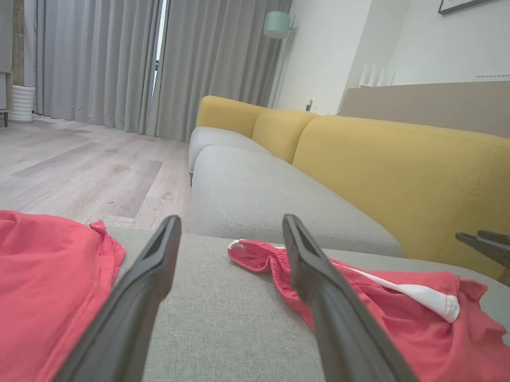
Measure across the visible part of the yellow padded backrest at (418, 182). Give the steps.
Real span ≈ 40.0 cm
Edge pixels: (402, 249), (432, 127)
Span in the image = √((432 - 402)² + (249 - 127)²) = 126 px
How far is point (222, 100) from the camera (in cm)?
271.4
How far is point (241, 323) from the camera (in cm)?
25.9
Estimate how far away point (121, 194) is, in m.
1.438
